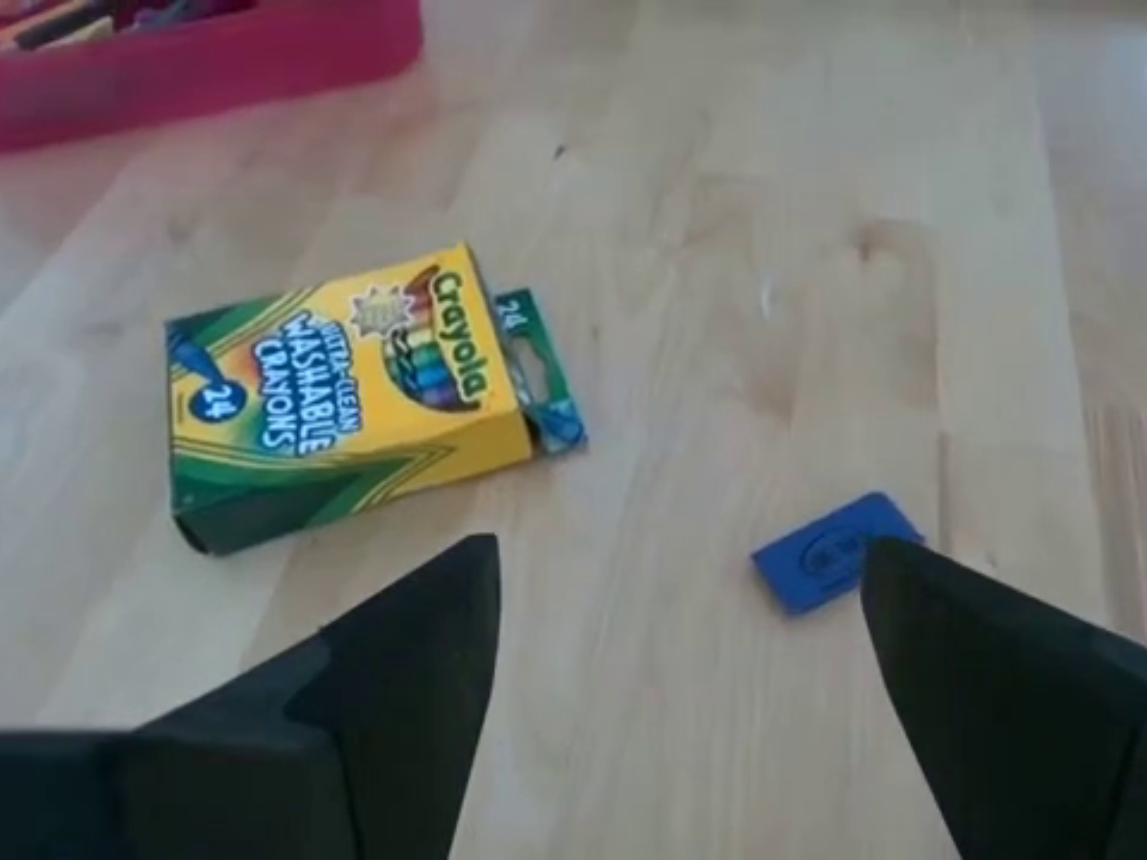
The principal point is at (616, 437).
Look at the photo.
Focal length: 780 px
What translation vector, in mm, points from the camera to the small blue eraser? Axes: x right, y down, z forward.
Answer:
(63, 33, 221)
